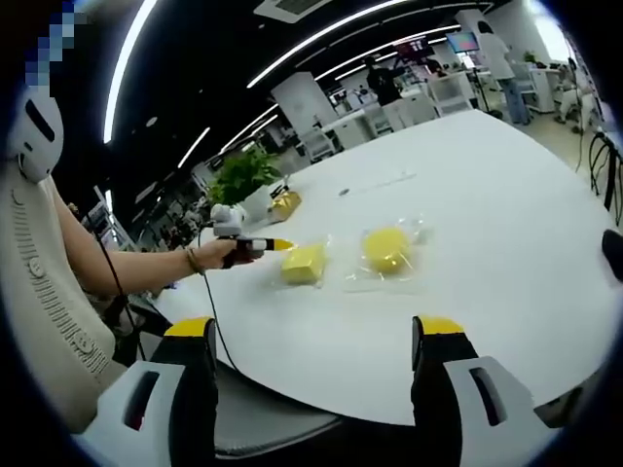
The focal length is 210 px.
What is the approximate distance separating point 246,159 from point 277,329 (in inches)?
29.54

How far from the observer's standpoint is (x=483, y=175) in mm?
346

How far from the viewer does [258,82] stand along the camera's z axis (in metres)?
3.568

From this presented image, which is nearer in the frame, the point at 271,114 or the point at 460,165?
the point at 460,165

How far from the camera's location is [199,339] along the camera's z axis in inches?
2.98

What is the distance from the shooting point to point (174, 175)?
441.9cm

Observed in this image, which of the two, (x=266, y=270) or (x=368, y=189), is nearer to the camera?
(x=266, y=270)

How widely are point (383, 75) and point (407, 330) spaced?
9.639 feet

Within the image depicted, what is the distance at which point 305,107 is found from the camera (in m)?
4.976

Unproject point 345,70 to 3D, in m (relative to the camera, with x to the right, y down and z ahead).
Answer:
(0.907, -4.503, 4.470)

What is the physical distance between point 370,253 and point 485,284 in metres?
0.195

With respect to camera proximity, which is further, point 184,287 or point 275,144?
point 275,144

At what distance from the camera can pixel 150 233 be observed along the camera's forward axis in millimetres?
4280

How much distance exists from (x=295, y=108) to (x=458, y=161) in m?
5.585

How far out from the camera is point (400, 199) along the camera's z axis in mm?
468

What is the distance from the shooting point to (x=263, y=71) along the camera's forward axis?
3254mm

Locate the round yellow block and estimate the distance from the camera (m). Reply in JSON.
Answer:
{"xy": [387, 248], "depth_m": 0.318}

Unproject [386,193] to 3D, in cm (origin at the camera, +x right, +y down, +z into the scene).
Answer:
(20.2, -10.1, 53.0)
